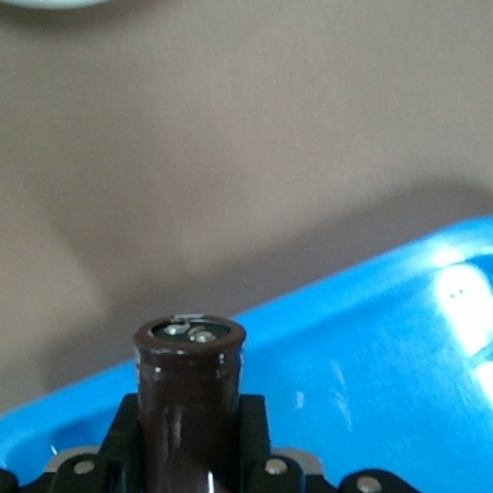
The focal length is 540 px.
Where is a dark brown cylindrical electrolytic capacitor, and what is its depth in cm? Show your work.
Location: (189, 357)
Opposite edges: (143, 442), (236, 442)
Size in the image = 236 − 143 = 93 px
True size ≈ 2.3 cm
Depth = focal length × true size ÷ size in the image = 540 × 2.3 ÷ 93 = 13.4 cm
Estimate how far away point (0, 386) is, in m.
0.256
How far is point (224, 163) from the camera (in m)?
0.221
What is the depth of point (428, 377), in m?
0.232
